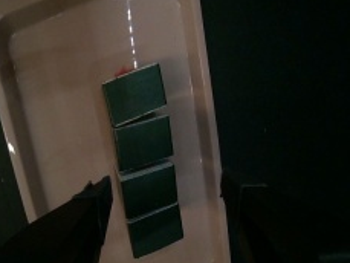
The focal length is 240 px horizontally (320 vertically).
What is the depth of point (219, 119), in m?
0.205
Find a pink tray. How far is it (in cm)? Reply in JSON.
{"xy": [51, 54], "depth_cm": 17.1}
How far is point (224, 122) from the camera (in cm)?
20.7
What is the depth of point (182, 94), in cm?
19.4
